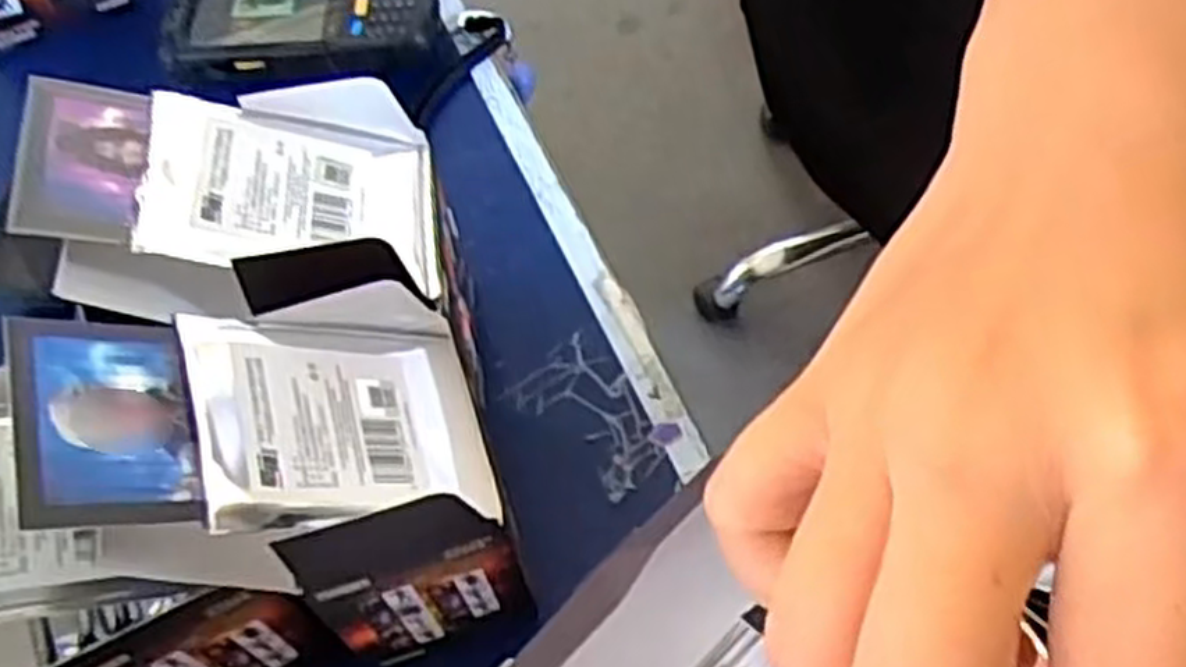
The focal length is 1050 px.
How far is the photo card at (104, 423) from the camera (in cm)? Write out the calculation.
Opposite edges: (102, 323), (102, 526)
Real span: about 6.0 cm
Span in pixels = 526 - 323 = 203 px
Distance = focal length * real span / span in pixels = 1050 * 6.0 / 203 = 31.0 cm
